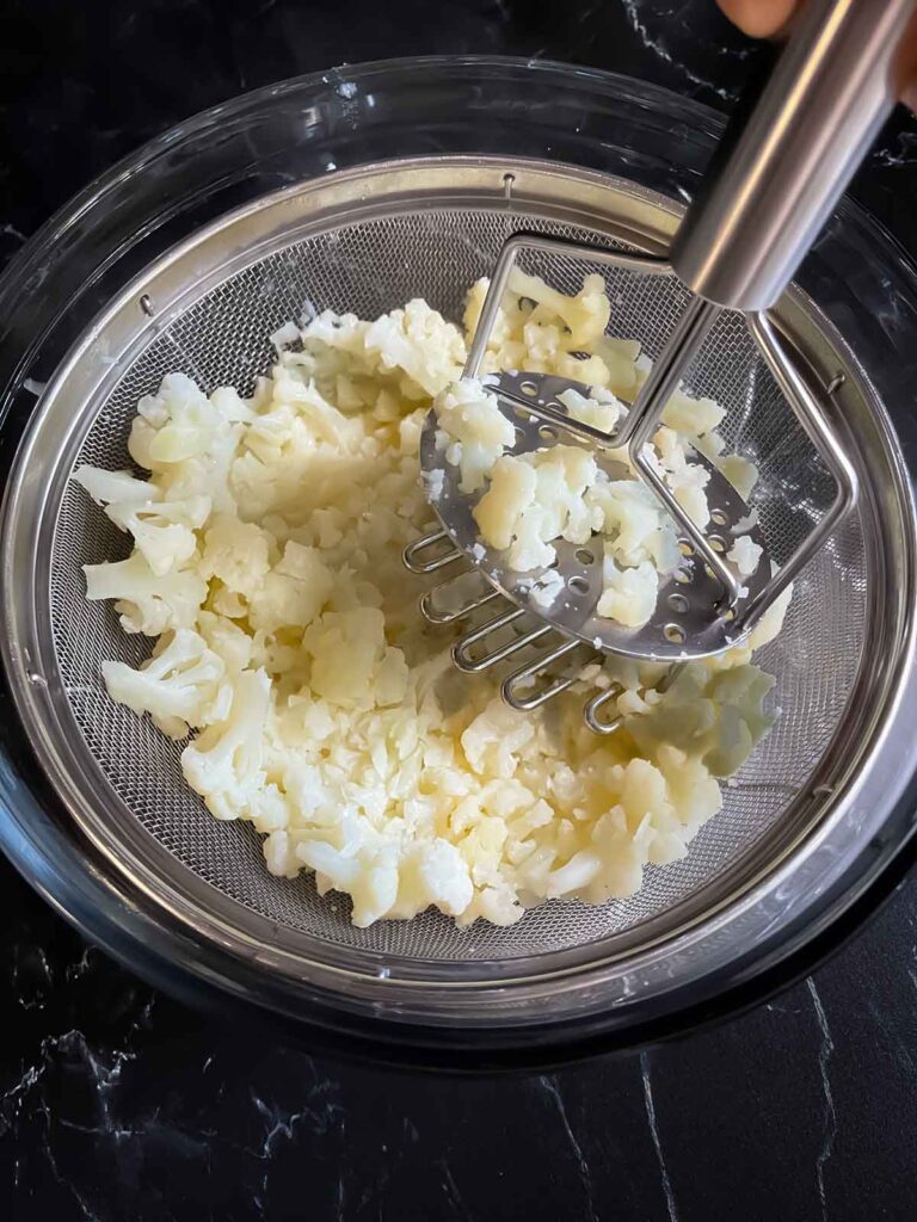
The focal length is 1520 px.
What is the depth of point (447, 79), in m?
0.379
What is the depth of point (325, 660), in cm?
36.9
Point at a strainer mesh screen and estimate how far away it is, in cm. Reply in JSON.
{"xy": [443, 283], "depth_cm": 40.7}
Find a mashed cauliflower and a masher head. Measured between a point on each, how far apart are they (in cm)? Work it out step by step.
Mashed cauliflower: at (358, 645), depth ≈ 36.9 cm
Masher head: at (582, 566), depth ≈ 36.4 cm
Difference across the image ≈ 5.7 cm
Depth difference = 36.9 - 36.4 = 0.5 cm
Straight-line distance = √(difference across the image² + depth difference²) = √(5.7² + 0.5²) = 5.7 cm
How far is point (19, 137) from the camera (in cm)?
41.8
